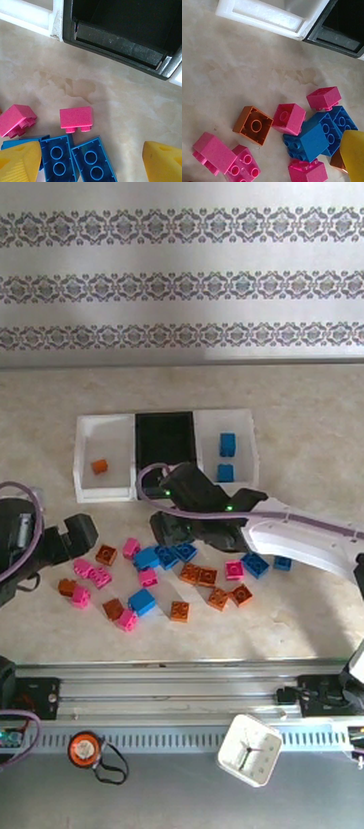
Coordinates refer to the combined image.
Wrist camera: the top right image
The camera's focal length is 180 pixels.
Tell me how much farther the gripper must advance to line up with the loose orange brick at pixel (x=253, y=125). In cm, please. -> 8.7 cm.
